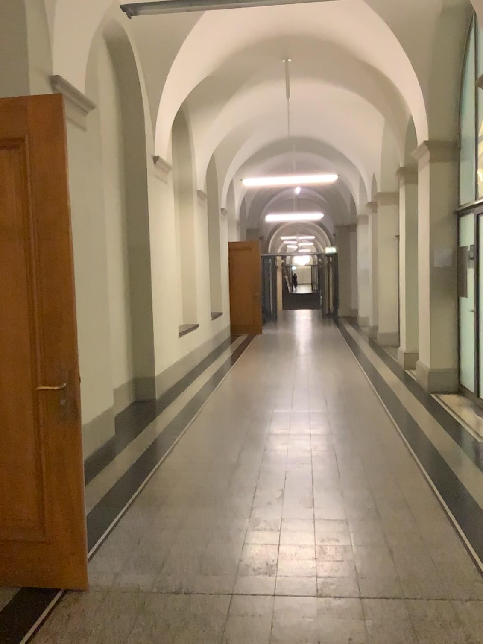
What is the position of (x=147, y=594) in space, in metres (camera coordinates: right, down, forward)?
(-0.44, 1.29, 3.22)

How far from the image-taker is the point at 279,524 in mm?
4094

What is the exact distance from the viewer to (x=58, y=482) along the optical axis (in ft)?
10.7

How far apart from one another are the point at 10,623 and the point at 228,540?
4.27 feet

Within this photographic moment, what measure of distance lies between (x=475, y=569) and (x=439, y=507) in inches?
33.1

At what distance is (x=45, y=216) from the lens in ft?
10.5

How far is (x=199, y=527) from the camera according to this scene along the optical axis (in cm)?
408

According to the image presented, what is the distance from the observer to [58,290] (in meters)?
3.21

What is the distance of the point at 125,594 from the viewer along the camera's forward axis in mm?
3227

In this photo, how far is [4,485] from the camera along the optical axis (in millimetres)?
3350

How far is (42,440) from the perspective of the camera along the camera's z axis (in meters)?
3.28

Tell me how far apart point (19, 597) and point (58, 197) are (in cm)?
190

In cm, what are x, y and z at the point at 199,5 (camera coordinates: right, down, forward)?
(-23, -176, 382)

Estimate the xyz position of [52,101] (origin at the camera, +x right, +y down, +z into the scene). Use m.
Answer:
(-0.88, -1.02, 3.17)

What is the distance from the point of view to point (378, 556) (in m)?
3.61
